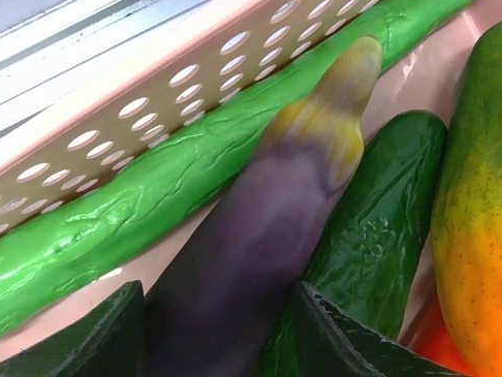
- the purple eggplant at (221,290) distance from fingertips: 2 cm.
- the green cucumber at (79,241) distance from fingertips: 5 cm.
